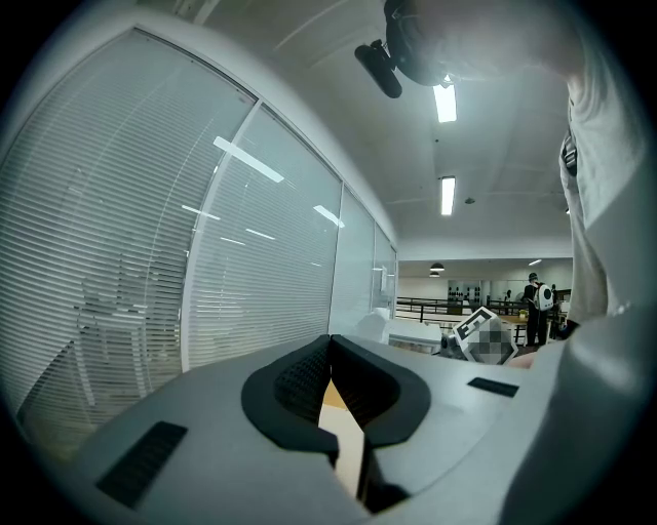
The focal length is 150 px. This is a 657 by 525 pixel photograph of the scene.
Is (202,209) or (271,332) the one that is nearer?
(202,209)

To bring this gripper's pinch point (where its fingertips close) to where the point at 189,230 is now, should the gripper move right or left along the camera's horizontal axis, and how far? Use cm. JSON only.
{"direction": "left", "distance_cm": 62.7}

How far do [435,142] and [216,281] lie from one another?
10.156 ft

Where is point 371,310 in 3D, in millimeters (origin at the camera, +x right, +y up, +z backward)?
(670, -782, -2358)

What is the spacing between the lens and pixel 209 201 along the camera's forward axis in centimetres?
61.2

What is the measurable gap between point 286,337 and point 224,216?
0.859 m

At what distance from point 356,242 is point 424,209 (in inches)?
104.64

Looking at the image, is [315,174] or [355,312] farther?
[355,312]

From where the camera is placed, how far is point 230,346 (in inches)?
26.68

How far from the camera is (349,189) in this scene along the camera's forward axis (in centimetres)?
174.3

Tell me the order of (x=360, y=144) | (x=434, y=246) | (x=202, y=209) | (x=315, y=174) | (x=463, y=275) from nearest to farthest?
(x=202, y=209)
(x=315, y=174)
(x=360, y=144)
(x=434, y=246)
(x=463, y=275)

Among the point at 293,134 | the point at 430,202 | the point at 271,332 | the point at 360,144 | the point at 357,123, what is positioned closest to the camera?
the point at 271,332

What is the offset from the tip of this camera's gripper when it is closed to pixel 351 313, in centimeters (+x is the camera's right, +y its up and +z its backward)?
(26.6, -57.8, -169.9)

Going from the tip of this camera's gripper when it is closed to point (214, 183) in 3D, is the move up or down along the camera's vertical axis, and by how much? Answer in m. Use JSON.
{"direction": "up", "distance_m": 0.442}

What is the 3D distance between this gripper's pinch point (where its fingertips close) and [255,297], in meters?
0.845

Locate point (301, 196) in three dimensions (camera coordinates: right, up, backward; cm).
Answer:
(-21.0, 49.5, -111.9)

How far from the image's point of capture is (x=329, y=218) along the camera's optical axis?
1.421 m

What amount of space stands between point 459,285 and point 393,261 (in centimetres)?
310.0

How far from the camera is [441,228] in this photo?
3659 mm

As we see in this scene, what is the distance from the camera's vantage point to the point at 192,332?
0.532 meters

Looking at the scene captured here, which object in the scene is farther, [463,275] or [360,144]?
[463,275]

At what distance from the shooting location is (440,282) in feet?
15.178

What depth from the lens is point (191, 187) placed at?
53.2 centimetres

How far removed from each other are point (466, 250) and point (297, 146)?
4.514 m

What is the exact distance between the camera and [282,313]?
3.221 ft

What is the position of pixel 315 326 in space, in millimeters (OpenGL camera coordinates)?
(-113, -557, -1254)

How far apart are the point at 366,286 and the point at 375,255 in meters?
0.569
